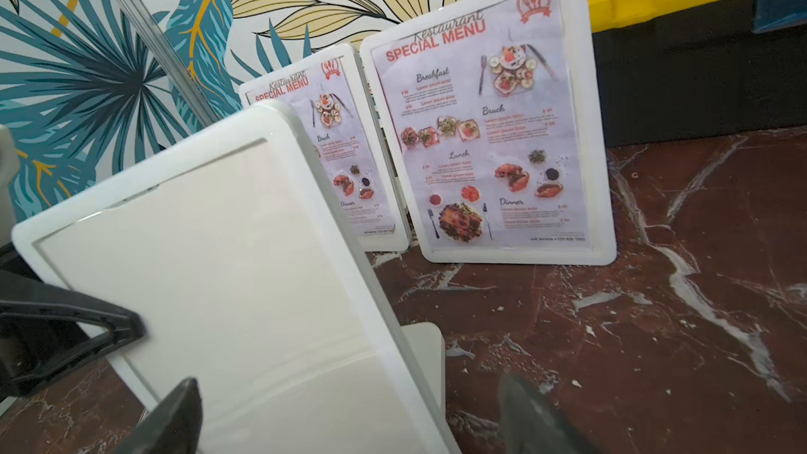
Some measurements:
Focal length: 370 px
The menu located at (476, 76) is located 25.2 centimeters from the end effector's fingertips.
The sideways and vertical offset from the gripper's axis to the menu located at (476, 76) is 9.7 centimeters to the right and 3.0 centimeters up.
